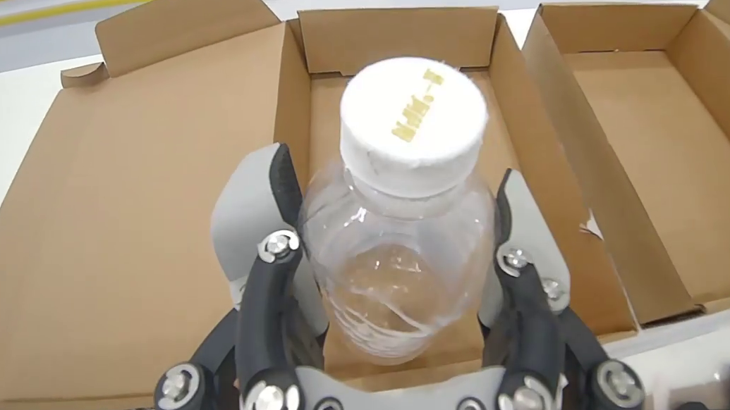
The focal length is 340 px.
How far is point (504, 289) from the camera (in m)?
0.087
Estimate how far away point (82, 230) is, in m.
0.247
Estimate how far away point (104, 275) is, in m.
0.223
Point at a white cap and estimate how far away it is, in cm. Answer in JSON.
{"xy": [415, 118], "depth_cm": 7.9}
